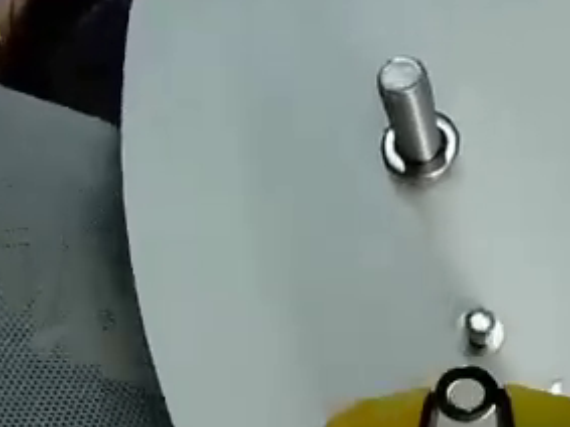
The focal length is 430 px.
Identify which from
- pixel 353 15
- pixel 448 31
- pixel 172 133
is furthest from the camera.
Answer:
pixel 172 133

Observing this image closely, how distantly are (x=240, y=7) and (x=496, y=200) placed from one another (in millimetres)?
250

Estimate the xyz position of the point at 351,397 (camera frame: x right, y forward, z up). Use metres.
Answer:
(0.025, 0.181, -0.084)

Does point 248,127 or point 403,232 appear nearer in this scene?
point 403,232

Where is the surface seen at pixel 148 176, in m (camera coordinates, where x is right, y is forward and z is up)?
(-0.097, 0.283, 0.024)

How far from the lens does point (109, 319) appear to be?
0.27 metres

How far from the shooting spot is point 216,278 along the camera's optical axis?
23.2cm

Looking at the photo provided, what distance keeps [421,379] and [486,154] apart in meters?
0.12

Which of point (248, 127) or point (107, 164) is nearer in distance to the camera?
point (248, 127)

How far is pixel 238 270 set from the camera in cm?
22.8

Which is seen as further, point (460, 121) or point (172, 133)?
point (172, 133)

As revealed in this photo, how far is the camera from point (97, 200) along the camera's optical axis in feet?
1.02

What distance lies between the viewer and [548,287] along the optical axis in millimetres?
159

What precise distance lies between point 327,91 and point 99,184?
0.20 m

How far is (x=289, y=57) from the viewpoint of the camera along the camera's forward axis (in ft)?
0.88

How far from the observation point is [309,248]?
21.4cm

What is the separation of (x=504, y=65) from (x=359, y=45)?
3.58 inches

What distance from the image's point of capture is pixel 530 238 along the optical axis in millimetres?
169

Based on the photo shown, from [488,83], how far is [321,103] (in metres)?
0.10

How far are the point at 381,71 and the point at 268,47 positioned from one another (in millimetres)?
156

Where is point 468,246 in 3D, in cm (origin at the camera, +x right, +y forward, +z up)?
(8.3, 18.1, -1.6)

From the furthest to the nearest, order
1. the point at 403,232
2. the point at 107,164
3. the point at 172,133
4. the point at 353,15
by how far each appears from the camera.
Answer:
1. the point at 107,164
2. the point at 172,133
3. the point at 353,15
4. the point at 403,232

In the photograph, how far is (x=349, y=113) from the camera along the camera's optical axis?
0.764ft
